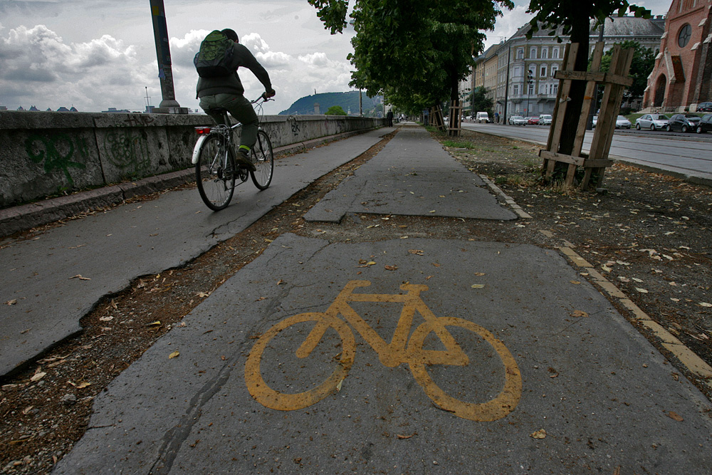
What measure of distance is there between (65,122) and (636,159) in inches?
510

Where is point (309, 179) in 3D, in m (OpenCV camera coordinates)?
(-0.92, -1.15, 7.95)

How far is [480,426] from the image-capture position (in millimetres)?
1746

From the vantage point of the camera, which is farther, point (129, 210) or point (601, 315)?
point (129, 210)

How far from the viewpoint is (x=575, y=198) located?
6.44m

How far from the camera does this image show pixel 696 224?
16.6 feet

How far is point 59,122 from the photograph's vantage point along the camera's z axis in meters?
5.23

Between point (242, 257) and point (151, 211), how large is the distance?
2446 mm

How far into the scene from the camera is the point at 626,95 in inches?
2653

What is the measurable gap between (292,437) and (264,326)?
96 centimetres

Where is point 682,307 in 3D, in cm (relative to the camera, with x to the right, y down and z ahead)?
(235, 50, 289)

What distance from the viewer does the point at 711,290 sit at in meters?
3.18

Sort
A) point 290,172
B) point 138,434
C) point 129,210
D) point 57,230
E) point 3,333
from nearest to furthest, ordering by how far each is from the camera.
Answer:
point 138,434 < point 3,333 < point 57,230 < point 129,210 < point 290,172

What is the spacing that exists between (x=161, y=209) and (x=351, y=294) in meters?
3.83

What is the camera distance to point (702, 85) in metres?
48.7

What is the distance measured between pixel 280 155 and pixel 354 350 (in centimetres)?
1076

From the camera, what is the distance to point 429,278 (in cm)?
328

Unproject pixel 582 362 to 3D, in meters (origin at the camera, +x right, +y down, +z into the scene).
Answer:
(1.23, 0.68, 2.19)

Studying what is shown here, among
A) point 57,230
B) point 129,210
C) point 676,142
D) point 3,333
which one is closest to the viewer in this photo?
point 3,333

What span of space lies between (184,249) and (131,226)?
1309 mm

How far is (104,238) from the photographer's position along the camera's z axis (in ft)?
14.1

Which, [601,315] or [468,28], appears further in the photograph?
[468,28]

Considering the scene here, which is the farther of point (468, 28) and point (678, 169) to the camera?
point (468, 28)
